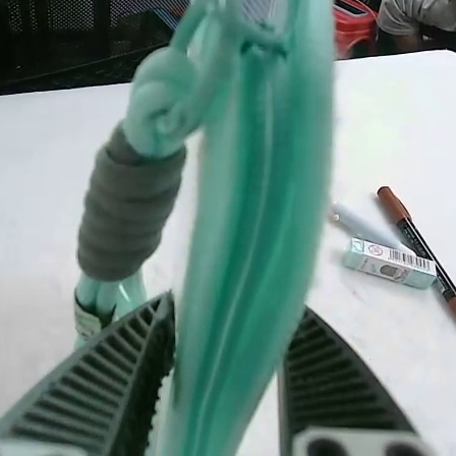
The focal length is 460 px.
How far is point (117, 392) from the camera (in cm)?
9.2
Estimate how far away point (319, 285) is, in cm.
32.0
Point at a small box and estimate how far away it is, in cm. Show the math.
Position in the image: (399, 267)
Endpoints: (347, 251), (435, 277)
Size in pixels = √((435 − 347)² + (277 − 251)²) = 92 px
Actual size ≈ 6.1 cm
Distance = focal length × actual size / size in pixels = 460 × 6.1 / 92 = 30.5 cm
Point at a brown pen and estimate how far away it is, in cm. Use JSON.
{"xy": [399, 216], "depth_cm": 37.2}
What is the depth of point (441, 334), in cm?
29.6
